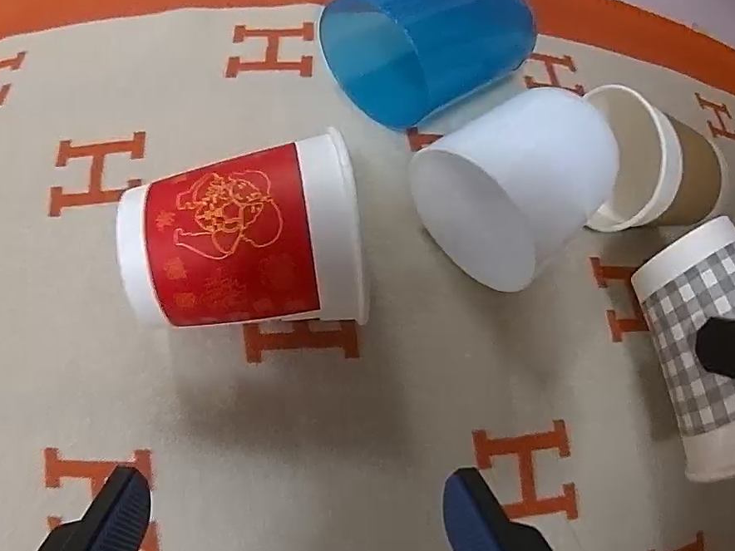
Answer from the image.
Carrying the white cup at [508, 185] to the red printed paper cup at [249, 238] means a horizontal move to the left in the frame.
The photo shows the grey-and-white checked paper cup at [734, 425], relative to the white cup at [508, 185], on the right.
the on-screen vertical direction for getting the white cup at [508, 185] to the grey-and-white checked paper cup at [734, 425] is down
